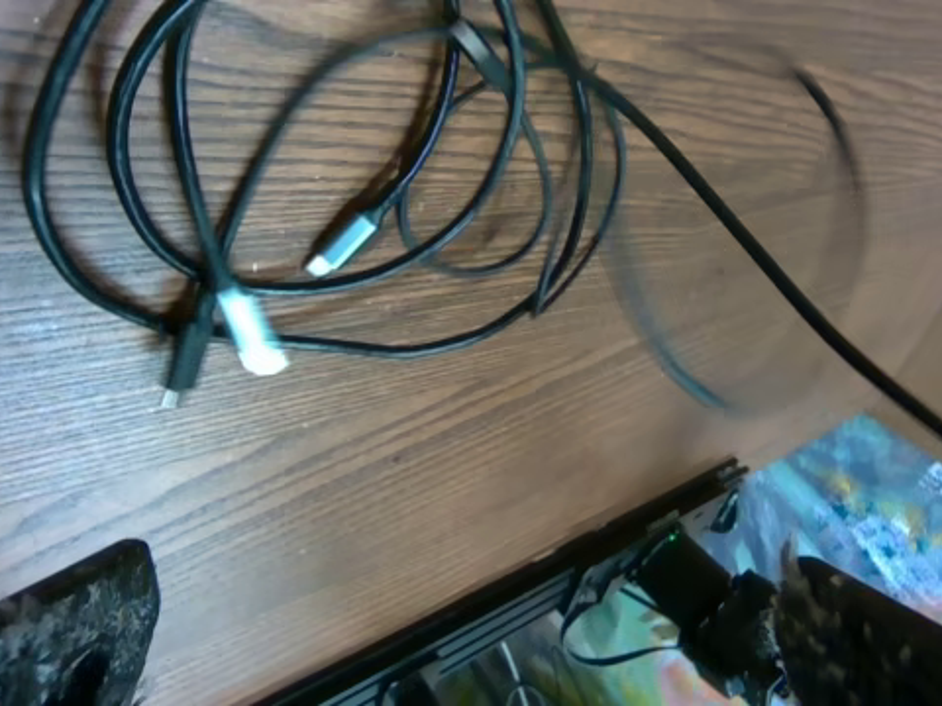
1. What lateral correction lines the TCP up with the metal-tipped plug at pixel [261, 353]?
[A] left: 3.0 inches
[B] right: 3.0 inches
[A]
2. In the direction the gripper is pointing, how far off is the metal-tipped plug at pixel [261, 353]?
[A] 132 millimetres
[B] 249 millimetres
[A]
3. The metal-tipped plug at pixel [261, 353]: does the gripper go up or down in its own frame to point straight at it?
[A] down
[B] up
[A]
